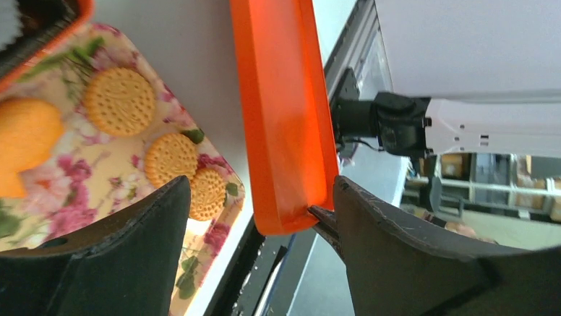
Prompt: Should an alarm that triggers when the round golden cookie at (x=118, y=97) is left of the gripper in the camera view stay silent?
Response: no

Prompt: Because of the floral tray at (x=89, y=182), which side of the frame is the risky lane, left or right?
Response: left

